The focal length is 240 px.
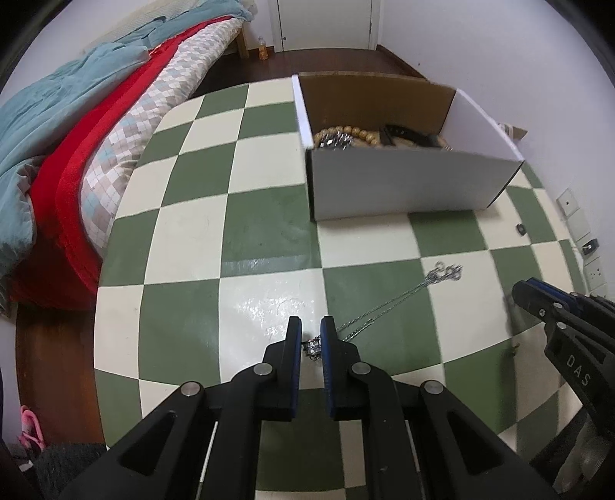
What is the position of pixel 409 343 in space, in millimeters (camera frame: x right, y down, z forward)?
(67, 55, 141)

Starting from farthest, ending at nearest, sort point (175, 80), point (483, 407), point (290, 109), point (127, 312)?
point (175, 80), point (290, 109), point (127, 312), point (483, 407)

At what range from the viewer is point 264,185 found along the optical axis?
0.652 feet

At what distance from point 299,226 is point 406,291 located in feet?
0.306

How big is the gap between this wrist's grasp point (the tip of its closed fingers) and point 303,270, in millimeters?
45

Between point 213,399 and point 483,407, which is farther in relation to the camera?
point 483,407

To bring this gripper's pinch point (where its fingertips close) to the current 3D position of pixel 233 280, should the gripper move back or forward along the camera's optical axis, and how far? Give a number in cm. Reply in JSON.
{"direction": "forward", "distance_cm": 3.3}

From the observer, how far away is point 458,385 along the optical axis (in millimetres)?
125

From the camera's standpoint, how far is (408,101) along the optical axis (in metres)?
0.190

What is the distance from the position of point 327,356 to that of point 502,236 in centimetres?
20.9

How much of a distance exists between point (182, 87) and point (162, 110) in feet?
0.415

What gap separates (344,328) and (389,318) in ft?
0.102

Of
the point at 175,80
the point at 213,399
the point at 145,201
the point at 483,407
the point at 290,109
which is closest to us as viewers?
the point at 213,399

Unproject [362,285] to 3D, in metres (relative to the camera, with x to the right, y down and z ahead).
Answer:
(0.036, 0.017, 0.159)

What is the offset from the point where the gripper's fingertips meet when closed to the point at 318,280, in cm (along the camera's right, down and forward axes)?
(0.7, -2.1, 3.1)

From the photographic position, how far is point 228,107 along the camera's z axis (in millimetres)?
265

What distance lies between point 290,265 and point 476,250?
0.158 m

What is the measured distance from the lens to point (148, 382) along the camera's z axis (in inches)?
5.16

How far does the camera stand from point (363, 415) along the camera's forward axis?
0.205 ft

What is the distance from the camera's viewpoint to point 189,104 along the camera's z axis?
0.287 metres

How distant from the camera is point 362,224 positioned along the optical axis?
0.179 m

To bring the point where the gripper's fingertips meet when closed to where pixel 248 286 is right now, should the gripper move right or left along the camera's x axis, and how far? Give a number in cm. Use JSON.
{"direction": "left", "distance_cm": 4.2}

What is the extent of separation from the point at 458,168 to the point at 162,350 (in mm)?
251

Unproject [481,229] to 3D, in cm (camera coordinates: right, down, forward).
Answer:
(15.9, -2.9, 17.5)

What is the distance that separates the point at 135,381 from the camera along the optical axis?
0.428 ft

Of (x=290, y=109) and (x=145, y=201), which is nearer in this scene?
(x=145, y=201)

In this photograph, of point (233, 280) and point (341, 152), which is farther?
point (233, 280)
